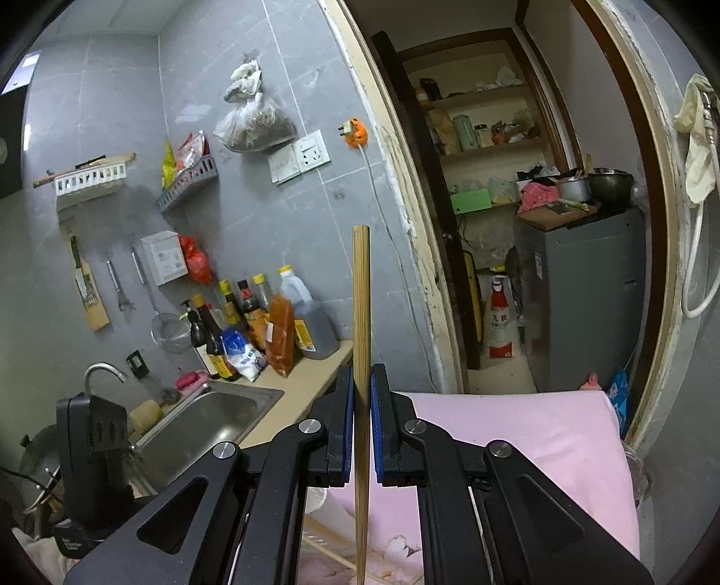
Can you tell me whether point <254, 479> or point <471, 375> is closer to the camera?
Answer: The closer one is point <254, 479>.
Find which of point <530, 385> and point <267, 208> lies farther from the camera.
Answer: I'd go with point <530, 385>.
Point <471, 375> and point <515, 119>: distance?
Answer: Estimated: 164.9 cm.
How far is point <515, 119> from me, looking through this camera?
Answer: Maybe 127.2 cm.
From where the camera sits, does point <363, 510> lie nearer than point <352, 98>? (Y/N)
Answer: Y
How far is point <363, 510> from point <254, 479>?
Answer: About 7.5 cm, straight-line.
